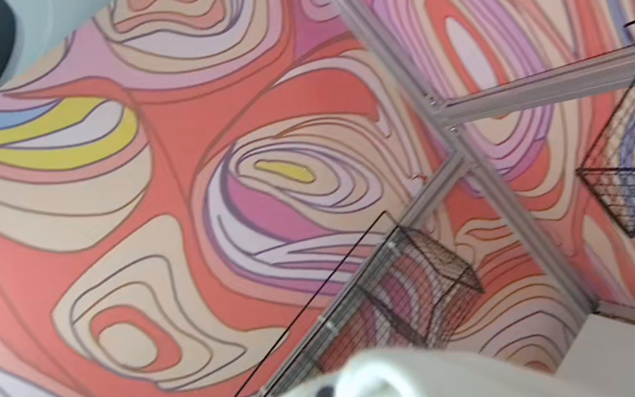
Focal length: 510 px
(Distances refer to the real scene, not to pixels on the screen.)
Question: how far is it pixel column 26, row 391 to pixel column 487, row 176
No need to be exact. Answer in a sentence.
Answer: distance from pixel column 26, row 391 to pixel column 487, row 176 is roughly 768 mm

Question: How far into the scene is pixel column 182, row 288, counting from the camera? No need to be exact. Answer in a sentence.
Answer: Pixel column 182, row 288 lies at roughly 788 mm from the camera.

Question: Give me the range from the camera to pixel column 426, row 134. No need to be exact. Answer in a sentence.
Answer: From the viewpoint of this photo, pixel column 426, row 134 is 911 mm away.

